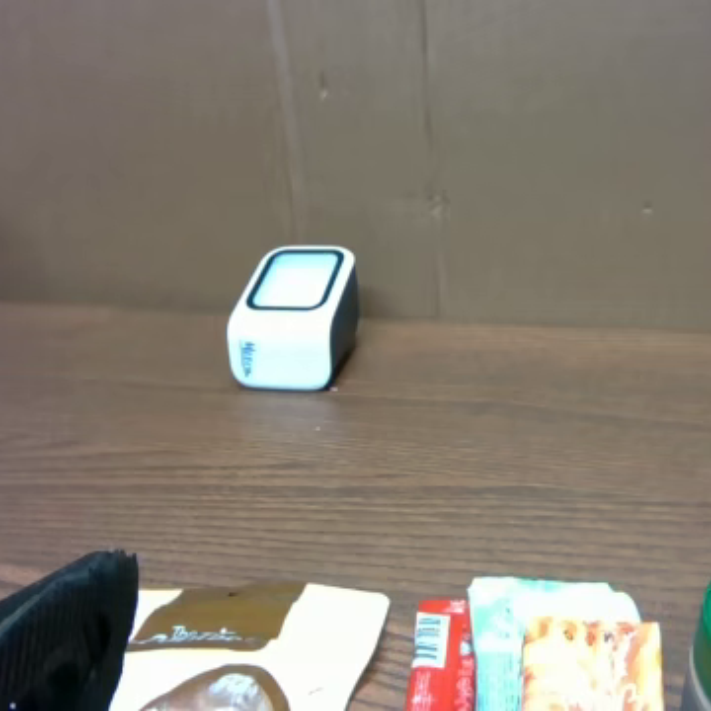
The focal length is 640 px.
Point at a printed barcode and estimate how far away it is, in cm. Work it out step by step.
Pixel: (431, 623)
Edges: (428, 666), (433, 614)
Span in the image = sqrt((433 - 428)**2 + (666 - 614)**2) = 52 px
Physical span ~ 2.5 cm
Distance = focal length * physical span / span in the image = 640 * 2.5 / 52 = 30.8 cm
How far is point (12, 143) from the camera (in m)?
0.693
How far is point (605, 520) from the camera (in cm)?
37.2
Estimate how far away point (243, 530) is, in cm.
38.0
